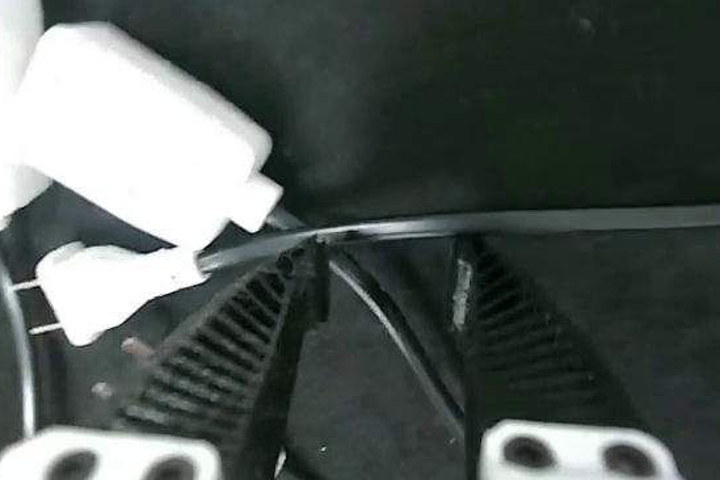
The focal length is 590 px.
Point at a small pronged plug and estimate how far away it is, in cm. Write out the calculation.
Pixel: (93, 286)
Opposite edges: (52, 308), (160, 249)
Size in the image = √((160 − 52)² + (308 − 249)²) = 123 px
Physical size ≈ 3.1 cm
Depth = focal length × physical size ÷ size in the image = 590 × 3.1 ÷ 123 = 14.9 cm
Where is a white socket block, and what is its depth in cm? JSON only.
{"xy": [144, 154], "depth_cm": 12.2}
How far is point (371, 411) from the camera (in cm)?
15.6
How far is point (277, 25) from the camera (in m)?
0.128
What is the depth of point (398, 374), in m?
0.151
